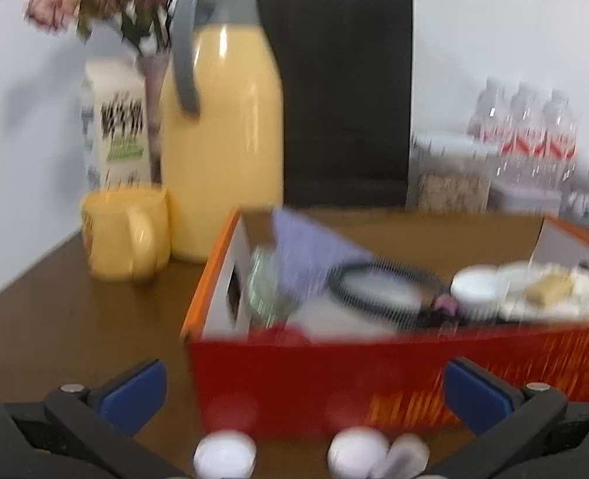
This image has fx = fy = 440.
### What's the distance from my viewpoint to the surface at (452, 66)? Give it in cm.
About 63.6 centimeters.

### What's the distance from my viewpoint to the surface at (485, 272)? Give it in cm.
About 29.6 centimeters.

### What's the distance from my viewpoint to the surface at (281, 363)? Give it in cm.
About 19.5 centimeters.

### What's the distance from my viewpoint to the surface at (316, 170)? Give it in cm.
About 58.5 centimeters.

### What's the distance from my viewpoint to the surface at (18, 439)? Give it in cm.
About 6.4 centimeters.

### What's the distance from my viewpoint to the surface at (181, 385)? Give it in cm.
About 26.6 centimeters.

